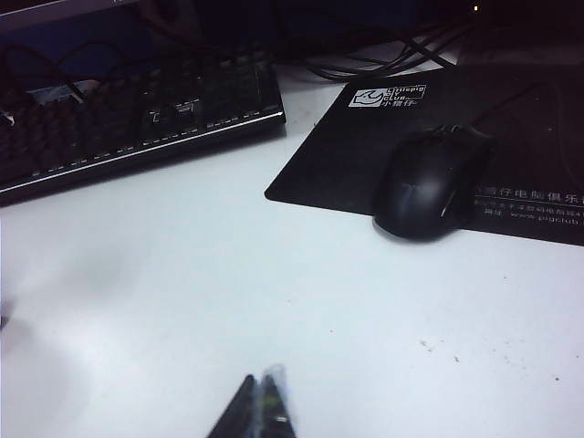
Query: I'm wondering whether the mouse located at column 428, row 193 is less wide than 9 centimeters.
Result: Yes.
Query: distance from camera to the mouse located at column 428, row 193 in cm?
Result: 26.4
